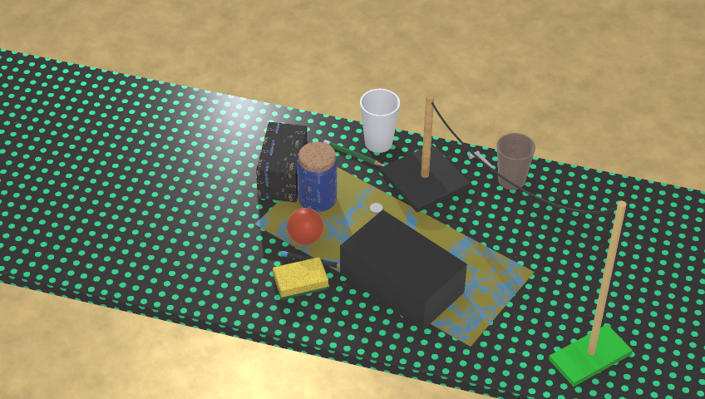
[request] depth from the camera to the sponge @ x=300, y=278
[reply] approx. 2.58 meters
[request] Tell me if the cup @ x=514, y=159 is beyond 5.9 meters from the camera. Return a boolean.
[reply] false
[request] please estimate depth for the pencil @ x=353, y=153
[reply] approx. 2.81 meters
